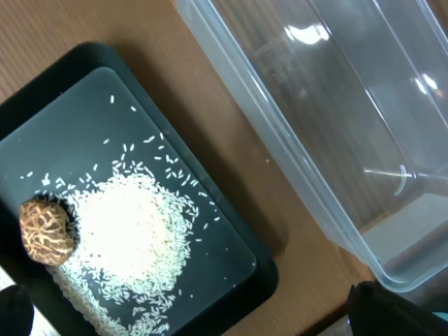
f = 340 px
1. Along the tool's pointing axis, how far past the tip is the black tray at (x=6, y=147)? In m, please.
0.223
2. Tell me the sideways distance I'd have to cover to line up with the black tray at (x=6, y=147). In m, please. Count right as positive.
-0.173
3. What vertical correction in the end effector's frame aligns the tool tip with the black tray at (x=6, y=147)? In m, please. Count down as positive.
0.035
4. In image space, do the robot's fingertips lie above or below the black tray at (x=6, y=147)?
below
